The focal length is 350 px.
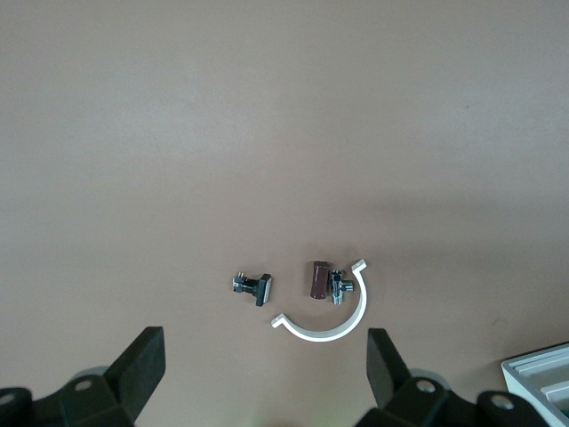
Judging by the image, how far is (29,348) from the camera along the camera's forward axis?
0.66 metres

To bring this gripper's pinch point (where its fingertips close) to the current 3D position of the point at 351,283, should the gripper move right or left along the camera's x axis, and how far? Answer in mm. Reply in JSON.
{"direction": "right", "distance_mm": 123}

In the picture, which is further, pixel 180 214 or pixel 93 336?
pixel 93 336

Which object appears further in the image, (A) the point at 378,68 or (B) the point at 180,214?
(B) the point at 180,214

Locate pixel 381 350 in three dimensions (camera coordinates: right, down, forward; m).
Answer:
(0.036, 0.050, 0.130)

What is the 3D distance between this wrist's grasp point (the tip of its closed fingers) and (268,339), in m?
0.50

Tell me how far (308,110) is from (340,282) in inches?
11.63

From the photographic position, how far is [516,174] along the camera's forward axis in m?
0.57

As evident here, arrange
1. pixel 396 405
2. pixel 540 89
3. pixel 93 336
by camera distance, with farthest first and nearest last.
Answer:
pixel 93 336 > pixel 540 89 > pixel 396 405

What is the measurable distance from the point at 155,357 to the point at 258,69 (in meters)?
0.51

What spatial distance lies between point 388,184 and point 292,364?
1.228 feet

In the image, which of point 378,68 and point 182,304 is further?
point 182,304

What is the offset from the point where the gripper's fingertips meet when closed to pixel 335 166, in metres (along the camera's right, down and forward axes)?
(0.092, -0.147, 0.417)

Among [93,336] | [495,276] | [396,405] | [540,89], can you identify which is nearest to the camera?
[396,405]

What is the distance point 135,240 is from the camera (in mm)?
614

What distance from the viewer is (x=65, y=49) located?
56.1 cm

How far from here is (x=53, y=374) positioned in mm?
664

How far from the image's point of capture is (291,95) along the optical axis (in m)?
0.56

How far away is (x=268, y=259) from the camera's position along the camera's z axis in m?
0.61

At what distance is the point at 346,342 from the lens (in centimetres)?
63.4

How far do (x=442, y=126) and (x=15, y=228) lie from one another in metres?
0.77

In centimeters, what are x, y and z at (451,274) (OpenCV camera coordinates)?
(29.0, 10.1, 60.8)

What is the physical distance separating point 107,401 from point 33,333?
72.1 cm

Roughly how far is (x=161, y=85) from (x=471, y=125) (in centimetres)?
51.6

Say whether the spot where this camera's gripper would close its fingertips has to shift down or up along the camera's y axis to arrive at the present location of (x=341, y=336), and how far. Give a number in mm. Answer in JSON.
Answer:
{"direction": "down", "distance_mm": 150}

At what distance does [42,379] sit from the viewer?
0.67 meters

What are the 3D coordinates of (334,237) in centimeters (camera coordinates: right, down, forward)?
(8.3, 3.6, 60.2)
